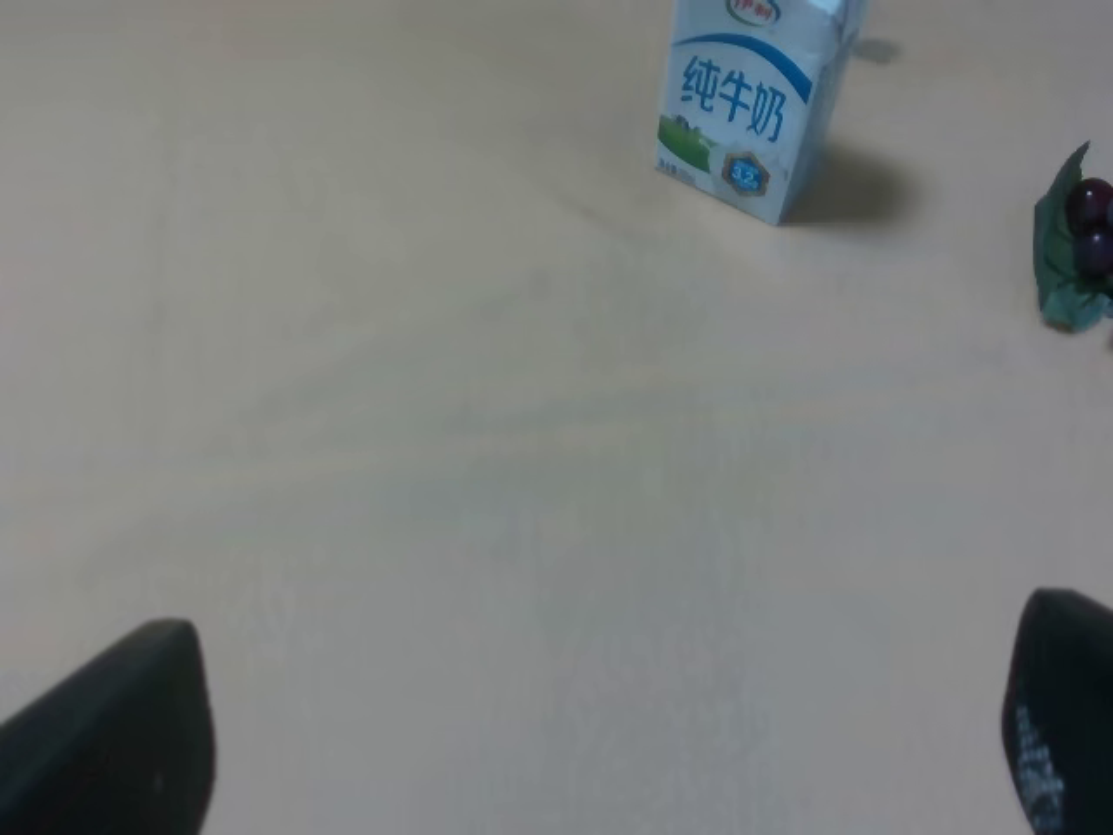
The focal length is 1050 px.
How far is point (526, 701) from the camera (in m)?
0.356
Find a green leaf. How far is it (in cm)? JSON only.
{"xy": [1072, 308], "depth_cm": 44.1}
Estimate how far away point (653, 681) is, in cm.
36.0
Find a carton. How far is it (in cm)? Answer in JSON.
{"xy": [755, 65], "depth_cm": 41.3}
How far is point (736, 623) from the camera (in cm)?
37.1
